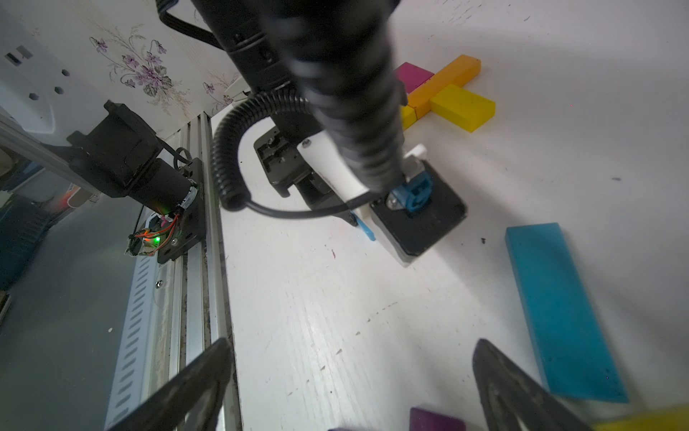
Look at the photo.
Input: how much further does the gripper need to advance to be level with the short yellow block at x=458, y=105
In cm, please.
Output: 20.7 centimetres.
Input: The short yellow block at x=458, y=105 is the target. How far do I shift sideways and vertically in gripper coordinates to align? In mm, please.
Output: 113 millimetres right and 70 millimetres up.
